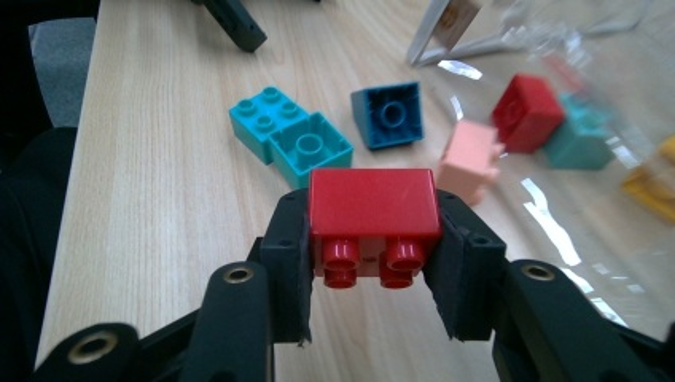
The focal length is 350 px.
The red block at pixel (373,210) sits 8.7 cm from the camera.
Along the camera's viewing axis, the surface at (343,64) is 24.4 cm out.
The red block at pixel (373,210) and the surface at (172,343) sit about 5.1 cm from each other.
